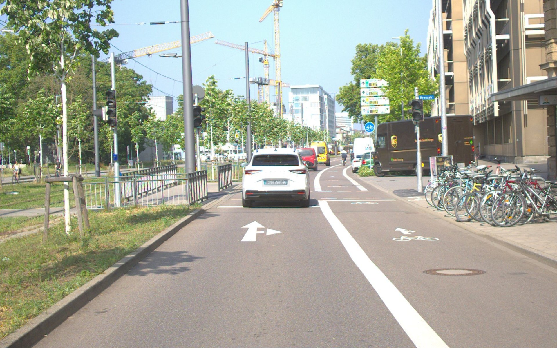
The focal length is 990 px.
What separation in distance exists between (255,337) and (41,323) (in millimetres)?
1743

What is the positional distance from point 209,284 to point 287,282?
3.05 feet

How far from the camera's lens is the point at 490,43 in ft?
256

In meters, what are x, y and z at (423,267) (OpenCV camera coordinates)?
(1.93, 1.28, 13.09)

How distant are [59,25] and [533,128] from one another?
5227 cm

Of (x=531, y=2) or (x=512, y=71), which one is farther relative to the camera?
(x=512, y=71)

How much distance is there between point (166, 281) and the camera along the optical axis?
458 inches

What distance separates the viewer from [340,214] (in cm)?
2346

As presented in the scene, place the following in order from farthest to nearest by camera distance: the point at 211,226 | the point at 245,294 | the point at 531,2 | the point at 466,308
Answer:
1. the point at 531,2
2. the point at 211,226
3. the point at 245,294
4. the point at 466,308

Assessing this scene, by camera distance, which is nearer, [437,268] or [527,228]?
[437,268]

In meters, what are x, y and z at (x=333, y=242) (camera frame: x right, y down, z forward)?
(0.95, 1.20, 16.67)

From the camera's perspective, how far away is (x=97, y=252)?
14448mm

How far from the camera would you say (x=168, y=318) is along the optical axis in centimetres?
904

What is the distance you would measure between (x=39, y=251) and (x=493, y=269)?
7079 mm

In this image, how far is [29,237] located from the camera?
1908 centimetres

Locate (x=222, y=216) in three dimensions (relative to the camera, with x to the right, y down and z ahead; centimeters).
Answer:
(-125, 106, 2317)

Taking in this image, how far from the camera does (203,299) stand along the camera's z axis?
10.3 metres

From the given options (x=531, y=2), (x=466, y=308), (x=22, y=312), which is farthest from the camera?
(x=531, y=2)

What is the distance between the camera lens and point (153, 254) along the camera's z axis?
48.1ft

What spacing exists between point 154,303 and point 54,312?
1.54 metres

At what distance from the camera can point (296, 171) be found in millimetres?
25675

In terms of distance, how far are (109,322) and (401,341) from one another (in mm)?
2686

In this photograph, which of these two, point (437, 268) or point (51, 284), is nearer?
point (51, 284)
